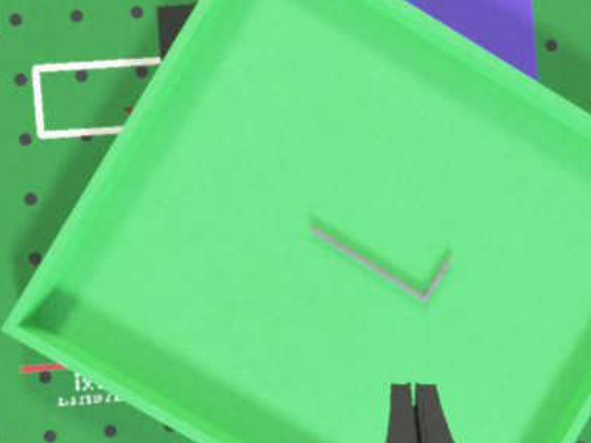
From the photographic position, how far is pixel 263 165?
0.848 feet

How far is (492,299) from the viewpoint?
0.810 feet

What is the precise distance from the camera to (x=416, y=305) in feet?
0.820

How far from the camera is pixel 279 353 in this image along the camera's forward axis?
0.255 m

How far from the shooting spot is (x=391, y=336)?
25.1cm

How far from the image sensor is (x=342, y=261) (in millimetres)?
254

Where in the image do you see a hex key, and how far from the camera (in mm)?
(383, 271), 249 mm

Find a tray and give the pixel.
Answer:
[394, 179]

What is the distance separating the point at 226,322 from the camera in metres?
0.257
